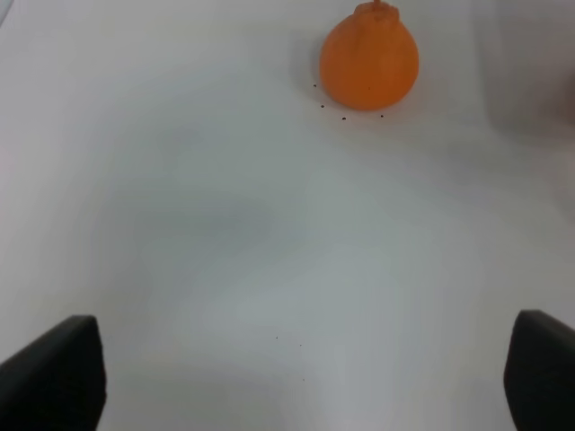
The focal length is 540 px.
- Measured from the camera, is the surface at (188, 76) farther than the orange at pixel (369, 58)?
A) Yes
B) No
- A
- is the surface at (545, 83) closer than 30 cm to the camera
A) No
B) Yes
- A
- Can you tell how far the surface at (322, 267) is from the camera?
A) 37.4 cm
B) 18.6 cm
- A
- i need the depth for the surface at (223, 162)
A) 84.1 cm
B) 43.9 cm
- B
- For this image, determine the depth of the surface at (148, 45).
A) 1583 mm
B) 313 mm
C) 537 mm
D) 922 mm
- C
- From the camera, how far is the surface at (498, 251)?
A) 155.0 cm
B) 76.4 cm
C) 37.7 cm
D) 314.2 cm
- C
